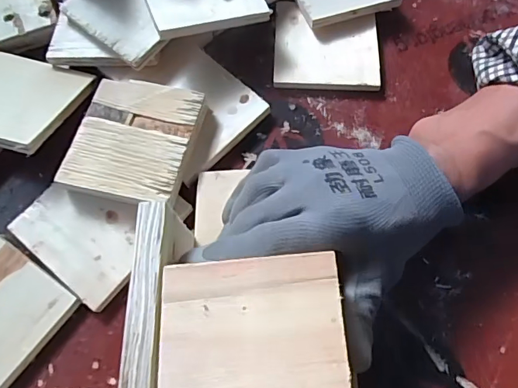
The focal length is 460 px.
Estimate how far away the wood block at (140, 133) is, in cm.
34.3
